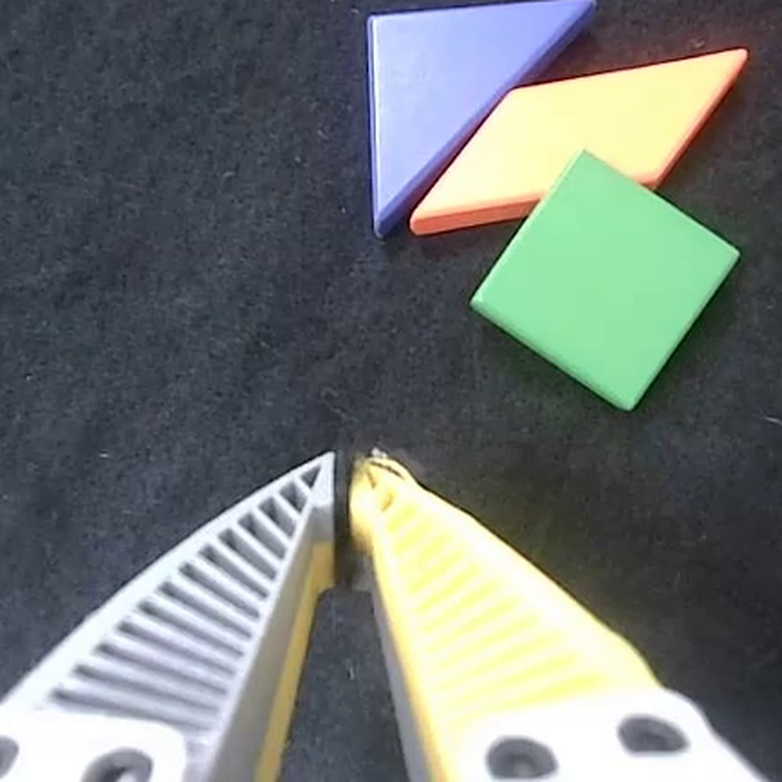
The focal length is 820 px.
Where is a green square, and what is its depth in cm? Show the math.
Pixel: (605, 277)
Edge pixels: (549, 359), (660, 198)
Apparent size = sqrt((660 - 549)**2 + (359 - 198)**2) = 196 px
Real size ~ 3.5 cm
Depth = focal length * real size / apparent size = 820 * 3.5 / 196 = 14.6 cm
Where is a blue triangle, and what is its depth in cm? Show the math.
Pixel: (445, 64)
Edge pixels: (375, 14), (484, 117)
Apparent size = sqrt((484 - 375)**2 + (117 - 14)**2) = 150 px
Real size ~ 3.2 cm
Depth = focal length * real size / apparent size = 820 * 3.2 / 150 = 17.5 cm
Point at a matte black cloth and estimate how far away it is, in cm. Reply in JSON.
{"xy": [116, 298], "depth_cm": 16.8}
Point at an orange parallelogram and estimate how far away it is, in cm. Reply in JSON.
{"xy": [633, 118], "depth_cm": 15.9}
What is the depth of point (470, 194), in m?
0.158
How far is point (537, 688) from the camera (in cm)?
8.5
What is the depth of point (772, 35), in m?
0.169
